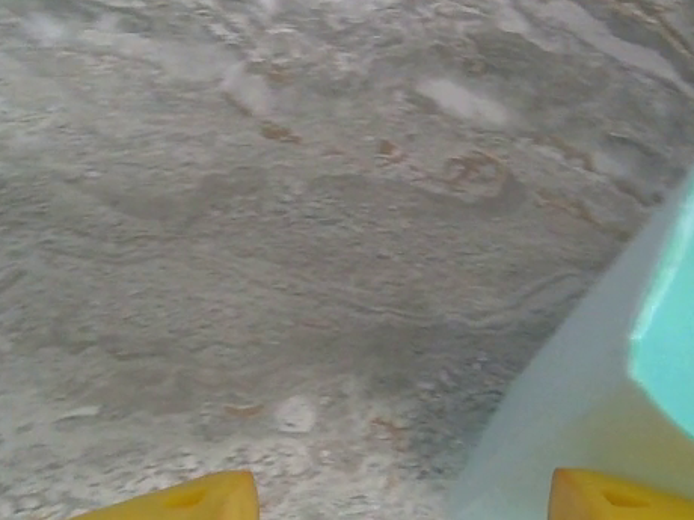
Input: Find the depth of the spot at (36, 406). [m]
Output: Roughly 0.150 meters.
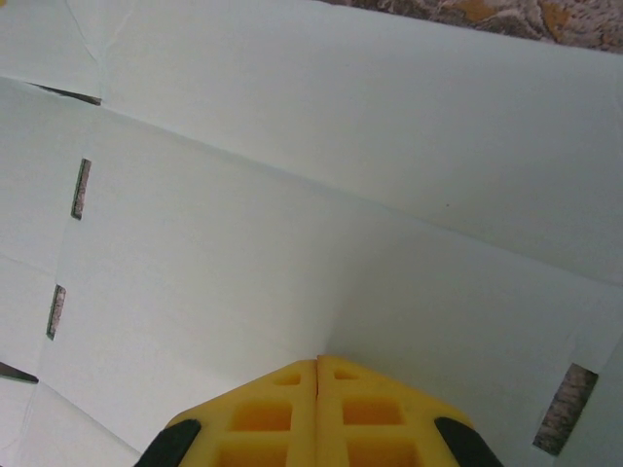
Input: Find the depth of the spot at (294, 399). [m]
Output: Roughly 0.071 meters.
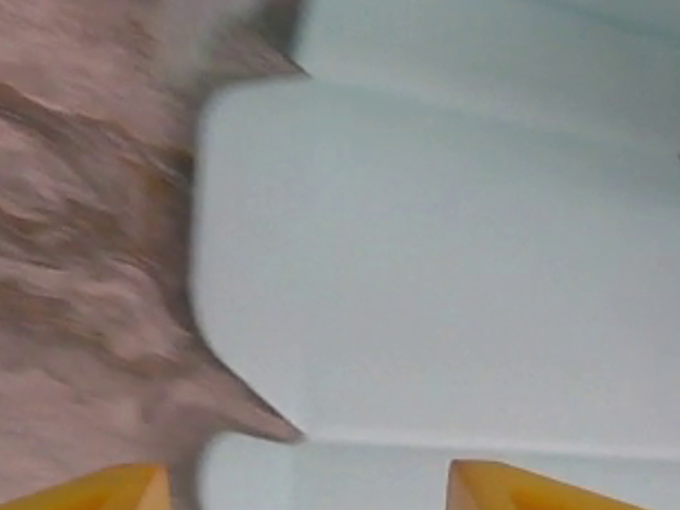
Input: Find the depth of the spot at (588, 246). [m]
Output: Roughly 0.277 meters.
